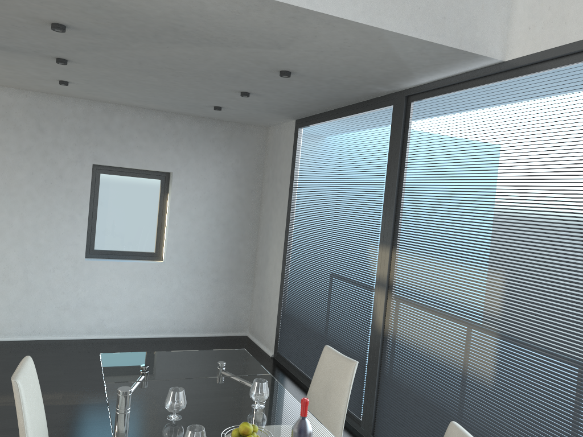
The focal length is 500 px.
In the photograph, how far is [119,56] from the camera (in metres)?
3.61

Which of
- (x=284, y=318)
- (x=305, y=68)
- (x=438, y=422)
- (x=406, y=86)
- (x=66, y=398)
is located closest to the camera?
(x=438, y=422)

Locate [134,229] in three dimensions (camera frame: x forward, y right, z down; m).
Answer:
(6.13, -1.91, 0.13)

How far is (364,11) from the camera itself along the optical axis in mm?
2532

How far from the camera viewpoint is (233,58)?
3.39 m

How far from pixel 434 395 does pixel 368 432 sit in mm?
877

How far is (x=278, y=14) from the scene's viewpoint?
252 centimetres

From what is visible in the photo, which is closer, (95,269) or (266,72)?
(266,72)

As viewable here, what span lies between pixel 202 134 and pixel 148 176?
0.83 m

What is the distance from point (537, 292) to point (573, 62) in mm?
1180

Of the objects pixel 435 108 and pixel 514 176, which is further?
pixel 435 108

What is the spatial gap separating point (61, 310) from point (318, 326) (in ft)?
9.76

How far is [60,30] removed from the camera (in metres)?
3.03

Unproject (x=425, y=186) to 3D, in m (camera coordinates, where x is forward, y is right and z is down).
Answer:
(3.53, 0.94, -0.22)

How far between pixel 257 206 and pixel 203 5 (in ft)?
13.5

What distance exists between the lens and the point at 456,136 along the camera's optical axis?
329 cm

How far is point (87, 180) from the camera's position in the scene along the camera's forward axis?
5.68 m

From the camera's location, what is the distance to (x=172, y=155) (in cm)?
604

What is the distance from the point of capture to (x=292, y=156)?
5.66m

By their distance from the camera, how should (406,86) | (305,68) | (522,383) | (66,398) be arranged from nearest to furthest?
(522,383), (305,68), (406,86), (66,398)

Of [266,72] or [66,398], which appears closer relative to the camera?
[266,72]

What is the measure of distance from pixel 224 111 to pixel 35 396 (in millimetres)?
3895

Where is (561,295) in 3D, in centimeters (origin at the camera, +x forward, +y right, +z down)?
(248, 132, 38)
